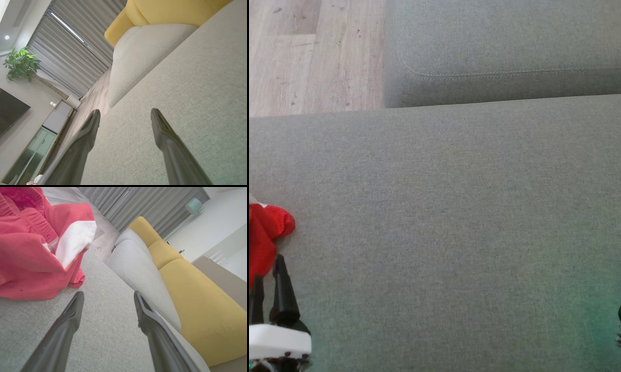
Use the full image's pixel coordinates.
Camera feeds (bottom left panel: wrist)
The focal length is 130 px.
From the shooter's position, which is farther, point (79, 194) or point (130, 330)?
point (79, 194)

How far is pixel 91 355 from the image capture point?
17.1cm

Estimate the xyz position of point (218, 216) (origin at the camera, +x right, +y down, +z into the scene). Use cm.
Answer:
(160.2, -105.7, 229.0)

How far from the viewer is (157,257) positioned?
206.0 cm

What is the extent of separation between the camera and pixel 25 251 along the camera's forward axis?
0.272ft

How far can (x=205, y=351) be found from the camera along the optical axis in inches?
30.44

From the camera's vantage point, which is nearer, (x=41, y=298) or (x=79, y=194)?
(x=41, y=298)

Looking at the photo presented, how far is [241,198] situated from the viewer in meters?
2.204

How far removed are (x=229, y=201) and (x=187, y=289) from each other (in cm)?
237.6

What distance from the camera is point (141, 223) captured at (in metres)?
2.700

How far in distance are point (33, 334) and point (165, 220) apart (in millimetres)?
3866

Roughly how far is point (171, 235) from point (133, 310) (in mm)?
3434

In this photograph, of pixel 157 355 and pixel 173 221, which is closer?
pixel 157 355

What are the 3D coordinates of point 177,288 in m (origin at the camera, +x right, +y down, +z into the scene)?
(0.490, 0.083, 1.217)

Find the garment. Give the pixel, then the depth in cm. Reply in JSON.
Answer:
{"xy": [8, 246], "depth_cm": 7.7}

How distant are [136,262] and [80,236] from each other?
2.533 ft

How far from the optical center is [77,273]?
214 mm

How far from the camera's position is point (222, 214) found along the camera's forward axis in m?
2.282
